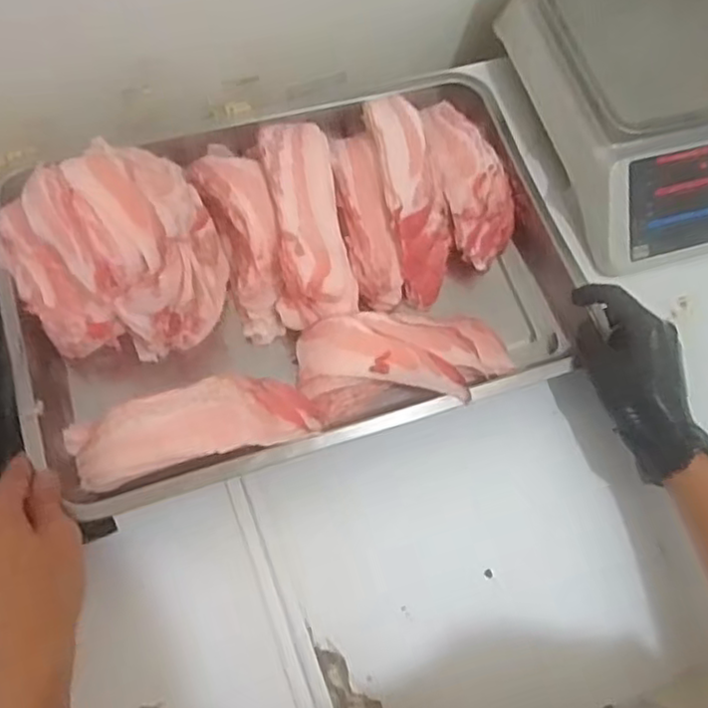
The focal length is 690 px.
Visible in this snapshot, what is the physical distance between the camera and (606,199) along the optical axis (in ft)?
2.152

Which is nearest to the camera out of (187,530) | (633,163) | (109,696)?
(109,696)

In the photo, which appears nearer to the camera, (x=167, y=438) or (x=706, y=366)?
(x=167, y=438)

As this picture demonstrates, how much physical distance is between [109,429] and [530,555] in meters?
0.360

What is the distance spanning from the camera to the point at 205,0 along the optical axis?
72.7cm

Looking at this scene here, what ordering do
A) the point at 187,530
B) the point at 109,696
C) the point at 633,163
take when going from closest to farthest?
the point at 109,696, the point at 187,530, the point at 633,163

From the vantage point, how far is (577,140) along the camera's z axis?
678 mm

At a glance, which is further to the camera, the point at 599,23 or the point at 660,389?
the point at 599,23

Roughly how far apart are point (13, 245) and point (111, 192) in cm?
12.1

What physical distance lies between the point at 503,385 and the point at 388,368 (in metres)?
0.116

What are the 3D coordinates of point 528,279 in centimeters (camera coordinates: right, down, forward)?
(17.3, -7.4, 67.4)

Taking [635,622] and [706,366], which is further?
[706,366]

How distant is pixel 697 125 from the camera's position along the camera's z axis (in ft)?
2.192

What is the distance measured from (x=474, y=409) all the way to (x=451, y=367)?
5.0 cm

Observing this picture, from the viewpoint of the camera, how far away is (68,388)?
598mm

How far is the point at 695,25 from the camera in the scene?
0.699m

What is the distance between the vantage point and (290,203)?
0.614 meters

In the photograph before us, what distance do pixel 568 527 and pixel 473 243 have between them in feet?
0.893

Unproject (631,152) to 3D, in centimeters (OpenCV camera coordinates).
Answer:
(26.5, -19.2, 64.5)

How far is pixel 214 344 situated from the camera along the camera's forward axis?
2.141 ft

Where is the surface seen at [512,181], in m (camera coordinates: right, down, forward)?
(0.158, -0.171, 0.681)

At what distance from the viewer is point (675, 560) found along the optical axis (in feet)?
1.846

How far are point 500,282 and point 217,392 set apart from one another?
0.981 ft
